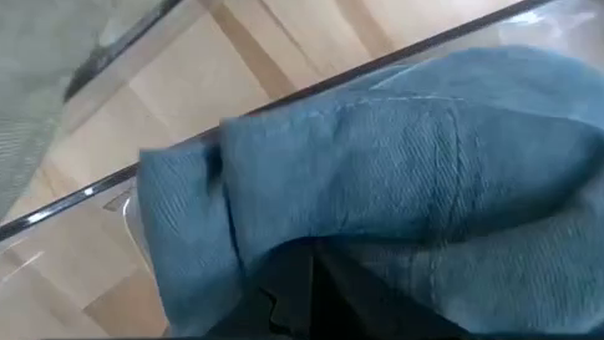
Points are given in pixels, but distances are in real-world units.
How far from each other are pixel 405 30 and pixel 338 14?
2.9cm

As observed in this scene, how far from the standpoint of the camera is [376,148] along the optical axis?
0.339 feet

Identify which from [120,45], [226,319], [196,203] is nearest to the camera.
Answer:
[226,319]

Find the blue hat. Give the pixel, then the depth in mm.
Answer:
(432, 171), 107 mm

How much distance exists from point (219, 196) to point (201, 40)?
91mm

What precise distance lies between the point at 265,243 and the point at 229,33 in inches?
3.97

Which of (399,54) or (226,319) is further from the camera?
(399,54)

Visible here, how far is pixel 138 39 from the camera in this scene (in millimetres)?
160

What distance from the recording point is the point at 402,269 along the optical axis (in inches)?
4.04

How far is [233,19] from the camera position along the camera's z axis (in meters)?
0.16

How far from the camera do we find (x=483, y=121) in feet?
0.37

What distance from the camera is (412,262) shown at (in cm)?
10.4

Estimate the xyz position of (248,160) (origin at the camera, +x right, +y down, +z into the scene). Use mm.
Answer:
(-13, -2, 94)

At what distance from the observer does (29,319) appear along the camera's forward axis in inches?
7.32

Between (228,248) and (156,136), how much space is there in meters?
0.09

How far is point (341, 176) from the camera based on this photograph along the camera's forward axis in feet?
0.33

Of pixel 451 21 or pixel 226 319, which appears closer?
pixel 226 319

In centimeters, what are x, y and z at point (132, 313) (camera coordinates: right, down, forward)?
(-8.4, 7.1, 19.1)
